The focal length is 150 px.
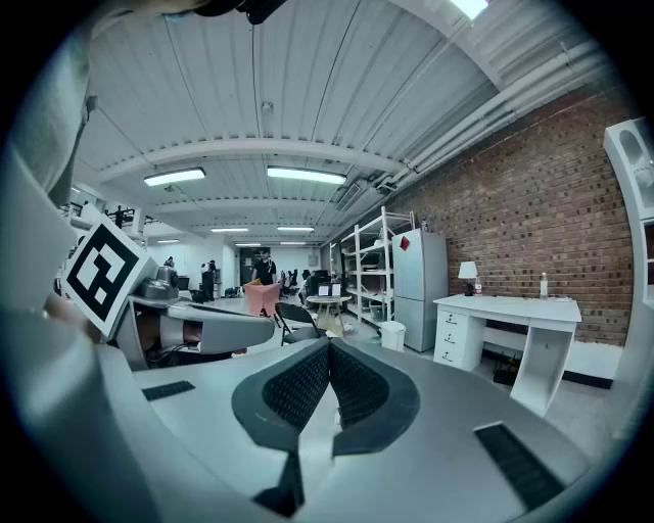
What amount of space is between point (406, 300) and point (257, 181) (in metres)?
3.332

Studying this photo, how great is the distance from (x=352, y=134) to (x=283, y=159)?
3.787 ft

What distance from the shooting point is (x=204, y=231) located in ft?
14.469

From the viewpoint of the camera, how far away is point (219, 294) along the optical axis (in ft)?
15.401

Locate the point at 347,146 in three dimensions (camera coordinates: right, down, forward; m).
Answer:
(0.260, -1.743, 1.975)

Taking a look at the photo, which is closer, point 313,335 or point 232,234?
point 313,335

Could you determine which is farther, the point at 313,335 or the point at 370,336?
the point at 370,336

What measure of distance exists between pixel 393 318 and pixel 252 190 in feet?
12.059

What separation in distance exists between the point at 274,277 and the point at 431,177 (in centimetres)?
350.1

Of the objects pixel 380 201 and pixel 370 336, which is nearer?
pixel 370 336

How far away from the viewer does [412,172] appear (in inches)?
78.08

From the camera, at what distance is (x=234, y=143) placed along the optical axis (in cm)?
153.8

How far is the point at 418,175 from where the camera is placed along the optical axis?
1972mm

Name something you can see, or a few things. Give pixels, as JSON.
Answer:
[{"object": "desk", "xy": [511, 318]}]

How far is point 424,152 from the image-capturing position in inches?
61.15

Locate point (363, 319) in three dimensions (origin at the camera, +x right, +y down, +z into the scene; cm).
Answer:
(67.1, 115.8, 302.1)

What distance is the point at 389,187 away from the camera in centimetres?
248.2

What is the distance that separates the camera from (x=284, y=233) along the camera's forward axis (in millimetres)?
5081
